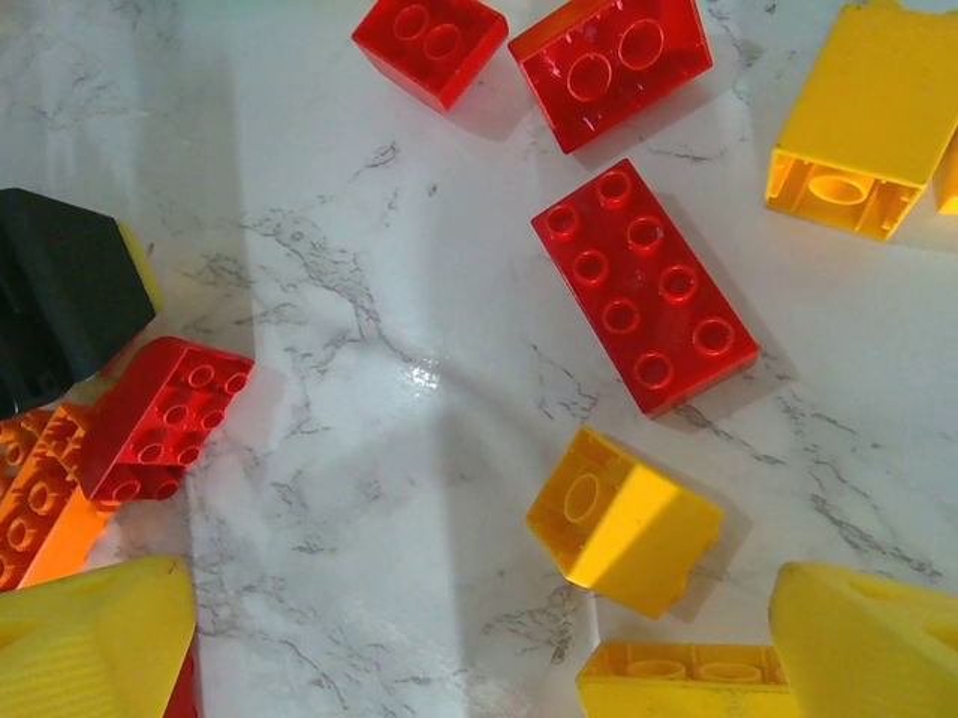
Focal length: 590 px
Under the convention that brightness falls off with distance from the lens in a depth image, which object shows up more brightly, the long red lego at <151, 425> or the yellow brick at <623, 531>?
a) the long red lego b) the yellow brick
b
To crop the small red lego at <430, 45> out of the photo while keeping the long red lego at <151, 425>, which edge should you trim from: bottom or top?
a) bottom b) top
b
From the camera's view, which of the two is not the rightmost: the yellow brick at <623, 531> or the long red lego at <151, 425>?
a) the yellow brick b) the long red lego
b
Which is nearer to bumping into the bottom border of the picture: the small red lego at <430, 45> or the long red lego at <151, 425>?
a) the small red lego b) the long red lego
b
Measuring horizontal pixel position from the image's left edge, is the yellow brick at <623, 531> farther from that edge than the long red lego at <151, 425>?
a) no b) yes
b
